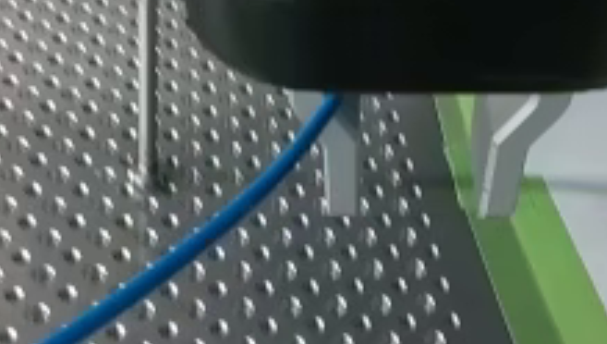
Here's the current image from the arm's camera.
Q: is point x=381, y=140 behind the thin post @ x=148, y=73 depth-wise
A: Yes
